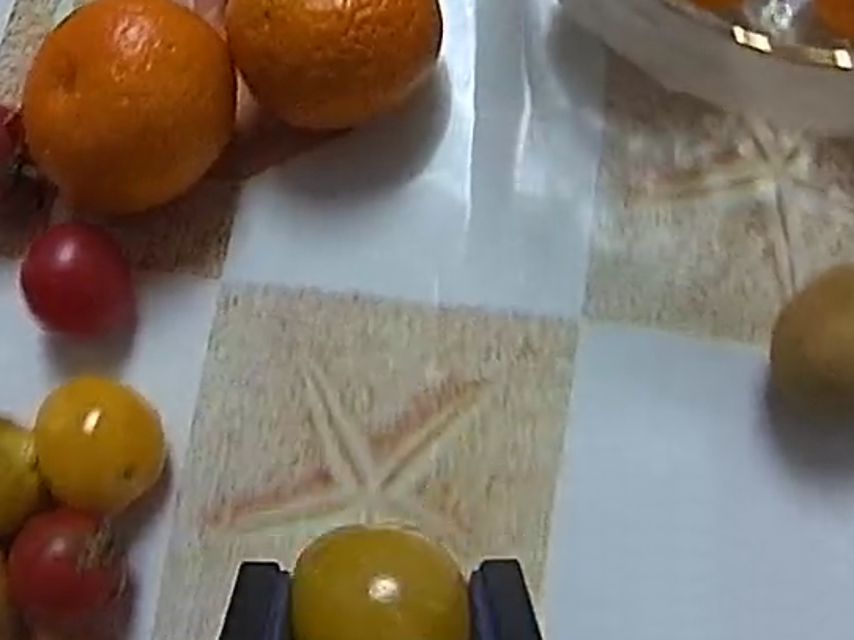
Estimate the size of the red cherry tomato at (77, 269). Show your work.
Real size ≈ 1.9 cm
Opposite edges: (77, 223), (77, 334)
Size in the image = 334 − 223 = 111 px
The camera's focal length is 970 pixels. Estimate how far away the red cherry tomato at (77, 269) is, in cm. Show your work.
Distance = focal length × real size / size in the image = 970 × 1.9 / 111 = 16.6 cm
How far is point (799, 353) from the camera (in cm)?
13.4
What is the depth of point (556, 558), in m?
0.149
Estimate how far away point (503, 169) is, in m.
0.167
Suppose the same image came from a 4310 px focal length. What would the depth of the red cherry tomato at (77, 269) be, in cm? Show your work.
Distance = focal length × real size / size in the image = 4310 × 1.9 / 111 = 73.8 cm
